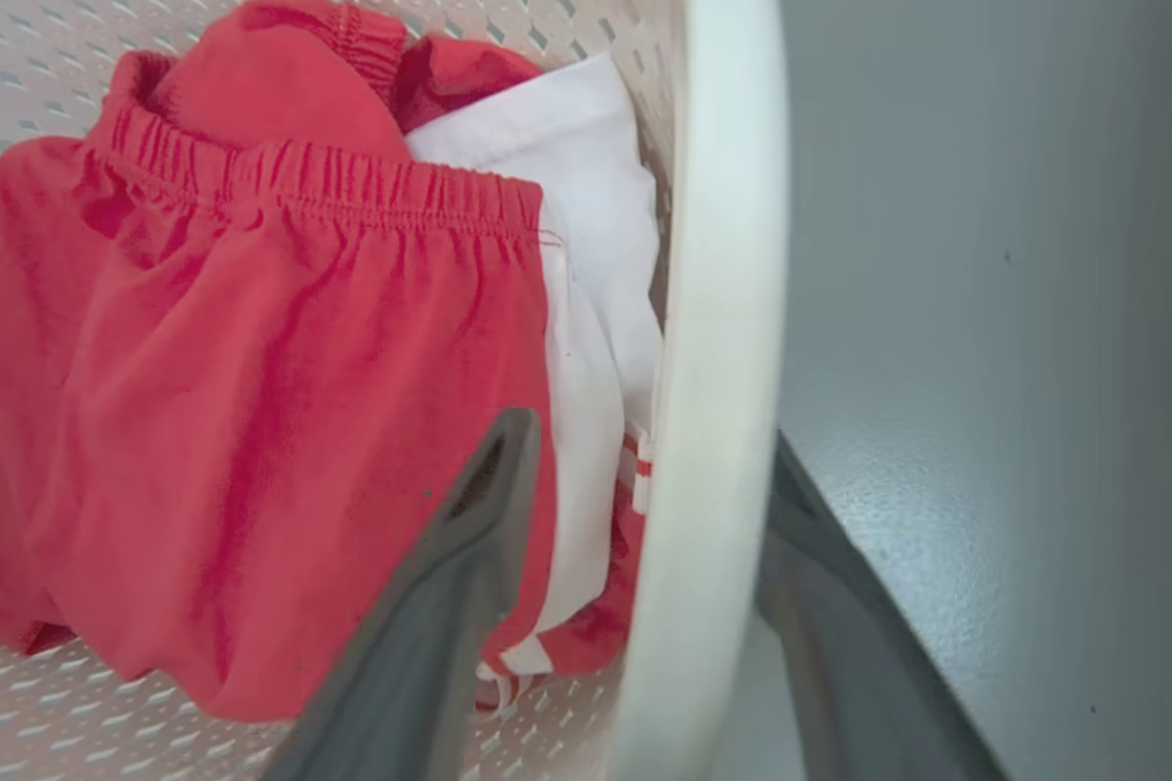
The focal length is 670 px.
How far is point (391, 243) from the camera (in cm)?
15.0
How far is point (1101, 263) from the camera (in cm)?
19.5
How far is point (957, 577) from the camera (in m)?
0.187
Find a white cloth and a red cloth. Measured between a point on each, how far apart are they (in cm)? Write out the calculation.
White cloth: pixel (548, 134), depth ≈ 16.6 cm
Red cloth: pixel (252, 301), depth ≈ 14.6 cm
Offset in the image plane ≈ 7.7 cm
Depth offset = 16.6 - 14.6 = 2.0 cm
Straight-line distance = √(offset in the image plane² + depth offset²) = √(7.7² + 2.0²) = 8.0 cm
